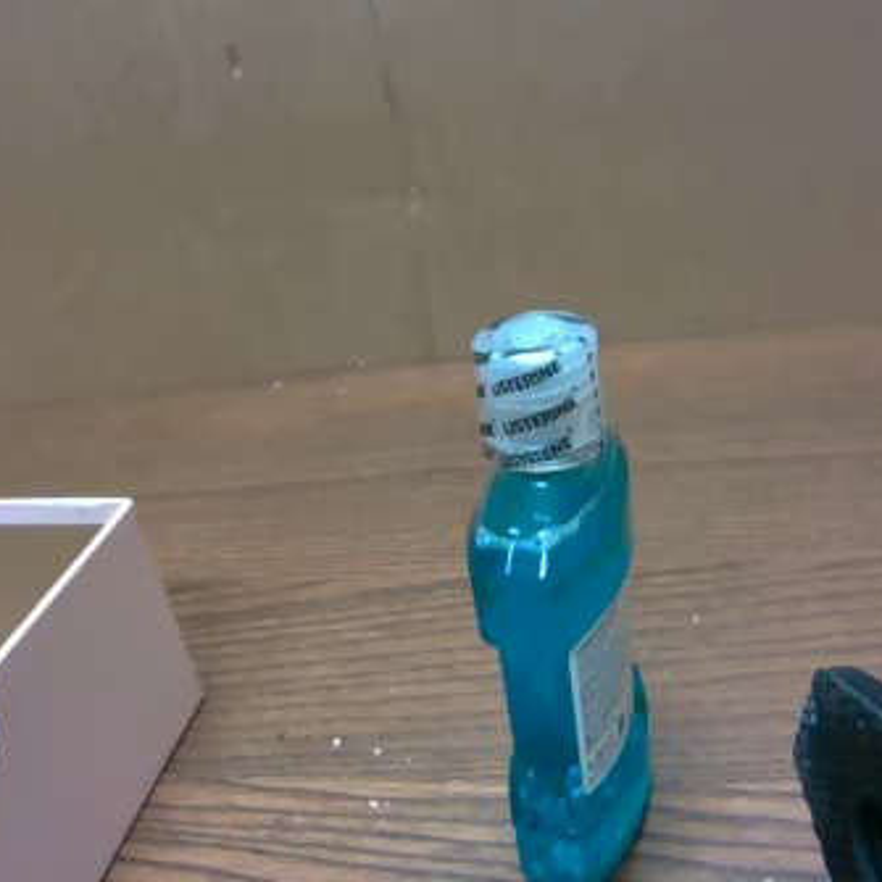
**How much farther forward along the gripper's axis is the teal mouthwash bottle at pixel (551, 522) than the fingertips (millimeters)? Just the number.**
105

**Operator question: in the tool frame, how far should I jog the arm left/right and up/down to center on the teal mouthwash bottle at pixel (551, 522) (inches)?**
right by 1.6 and down by 1.6

